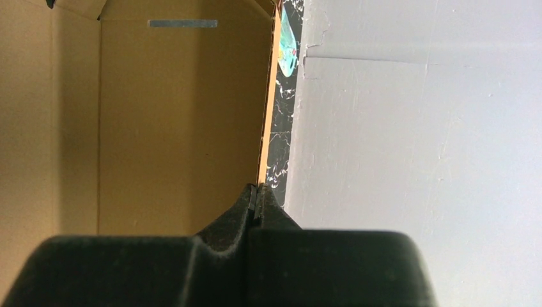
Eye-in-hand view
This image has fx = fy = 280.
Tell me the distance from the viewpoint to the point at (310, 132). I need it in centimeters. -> 59.2 centimeters.
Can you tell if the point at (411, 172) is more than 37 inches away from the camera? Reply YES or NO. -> NO.
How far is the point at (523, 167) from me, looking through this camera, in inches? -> 18.4 inches.
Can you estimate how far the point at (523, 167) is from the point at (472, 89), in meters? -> 0.158 meters.
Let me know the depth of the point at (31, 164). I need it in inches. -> 6.5 inches.
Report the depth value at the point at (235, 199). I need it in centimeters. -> 17.6 centimeters.
